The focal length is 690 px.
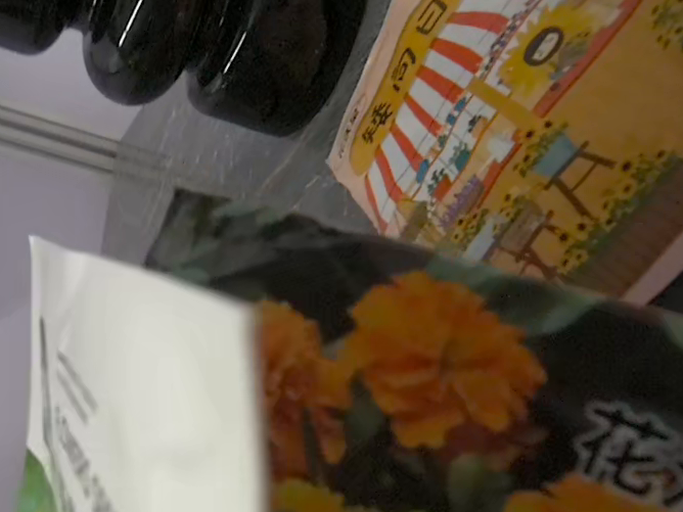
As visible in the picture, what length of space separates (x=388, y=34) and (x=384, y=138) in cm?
4.2

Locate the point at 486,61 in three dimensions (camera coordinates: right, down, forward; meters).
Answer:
(0.039, -0.053, 0.246)

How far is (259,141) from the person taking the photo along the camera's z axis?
0.391 m

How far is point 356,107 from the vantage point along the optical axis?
0.309 m

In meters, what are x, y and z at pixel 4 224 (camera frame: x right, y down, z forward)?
(-0.370, -0.041, 0.717)

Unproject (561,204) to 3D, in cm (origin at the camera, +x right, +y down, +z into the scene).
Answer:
(5.1, -1.0, 20.5)

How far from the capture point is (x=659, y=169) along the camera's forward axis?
0.611ft

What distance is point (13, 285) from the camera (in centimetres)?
70.7

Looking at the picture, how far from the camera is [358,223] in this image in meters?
0.288

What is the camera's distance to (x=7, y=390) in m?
0.682

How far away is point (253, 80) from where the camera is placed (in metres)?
0.328

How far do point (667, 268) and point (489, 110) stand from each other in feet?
0.256

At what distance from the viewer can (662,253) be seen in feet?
0.591

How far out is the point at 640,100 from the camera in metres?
0.196

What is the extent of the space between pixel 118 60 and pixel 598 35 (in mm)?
183
